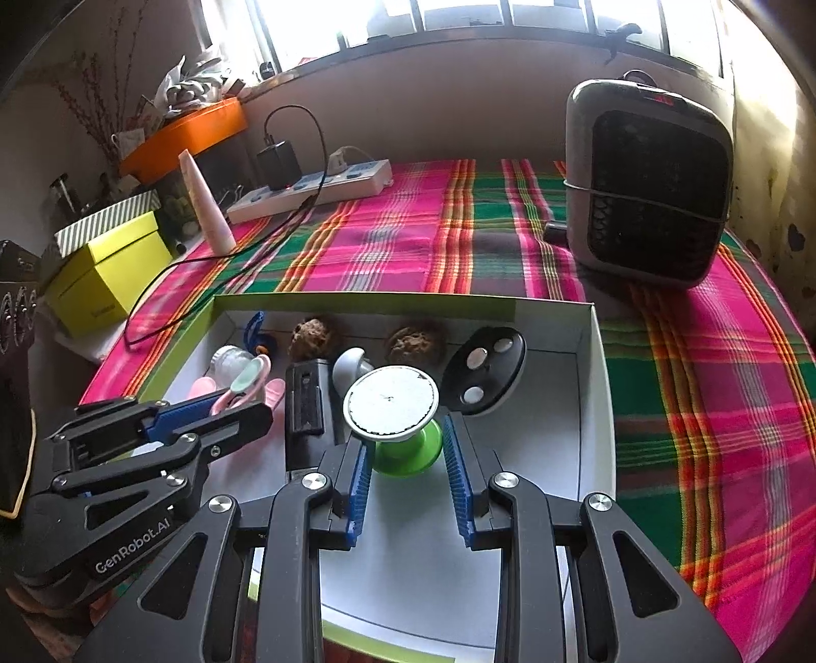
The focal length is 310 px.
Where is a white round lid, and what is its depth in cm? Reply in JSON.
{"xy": [392, 401], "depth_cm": 10.7}
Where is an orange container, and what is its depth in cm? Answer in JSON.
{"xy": [205, 127], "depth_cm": 35.4}
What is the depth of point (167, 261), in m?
0.40
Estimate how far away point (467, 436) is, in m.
0.10
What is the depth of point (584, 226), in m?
0.16
